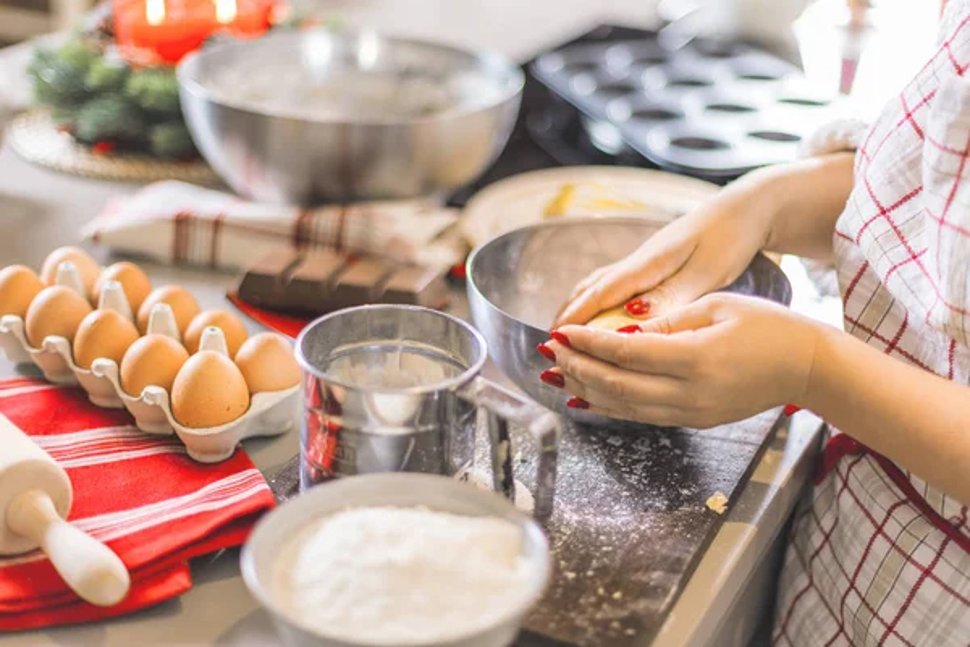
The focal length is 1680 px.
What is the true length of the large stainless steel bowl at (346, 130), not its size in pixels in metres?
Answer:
roughly 0.3 m
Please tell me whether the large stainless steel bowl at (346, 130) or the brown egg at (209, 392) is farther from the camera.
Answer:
the large stainless steel bowl
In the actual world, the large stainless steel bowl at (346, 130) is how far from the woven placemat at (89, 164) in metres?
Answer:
roughly 0.3 m
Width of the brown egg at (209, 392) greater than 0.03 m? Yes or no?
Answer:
yes
